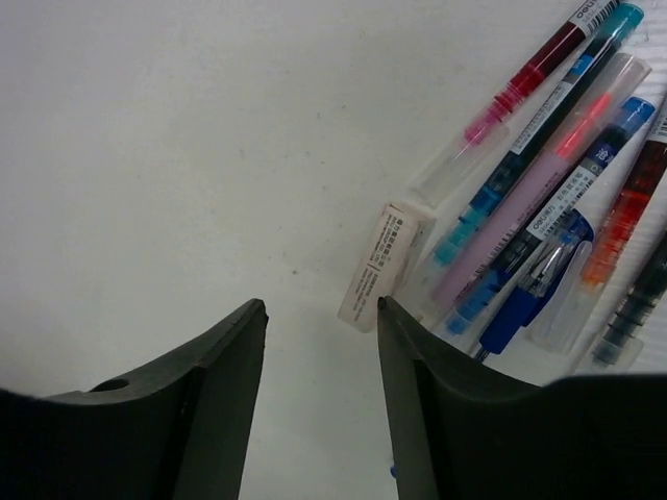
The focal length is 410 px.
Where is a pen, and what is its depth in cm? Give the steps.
Location: (636, 111)
Edges: (448, 332), (645, 101)
Span in the image = √((645 - 448)² + (332 - 101)²) = 304 px
Real span ≈ 11.2 cm
Depth = focal length · real span / span in the image = 410 · 11.2 / 304 = 15.1 cm
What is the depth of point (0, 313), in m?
0.383
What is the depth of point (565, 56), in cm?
15.1
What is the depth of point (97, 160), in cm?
29.0
